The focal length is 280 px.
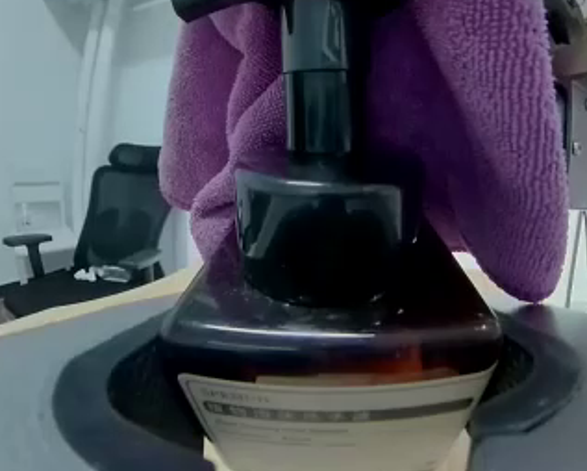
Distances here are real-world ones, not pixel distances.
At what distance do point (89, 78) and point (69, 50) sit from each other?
1.435 feet

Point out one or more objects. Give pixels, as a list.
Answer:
- dark amber soap dispenser (330, 325)
- purple cloth (462, 47)

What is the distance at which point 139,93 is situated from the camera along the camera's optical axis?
4.716 feet

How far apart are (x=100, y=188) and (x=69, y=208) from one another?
25.09 inches

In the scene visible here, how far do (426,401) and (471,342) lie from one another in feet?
0.093

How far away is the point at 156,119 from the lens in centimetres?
142.5

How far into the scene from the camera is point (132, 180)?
1351 millimetres

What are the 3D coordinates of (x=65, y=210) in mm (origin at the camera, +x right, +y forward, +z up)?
(-1532, 1664, 75)

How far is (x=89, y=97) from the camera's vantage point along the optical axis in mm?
1331

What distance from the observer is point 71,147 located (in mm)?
1620

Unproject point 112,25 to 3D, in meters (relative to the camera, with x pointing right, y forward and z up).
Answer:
(-1.120, 1.196, 1.135)

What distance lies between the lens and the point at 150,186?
135.7cm

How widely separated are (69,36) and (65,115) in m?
0.549

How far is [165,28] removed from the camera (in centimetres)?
127.1

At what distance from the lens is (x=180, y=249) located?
60.60 inches
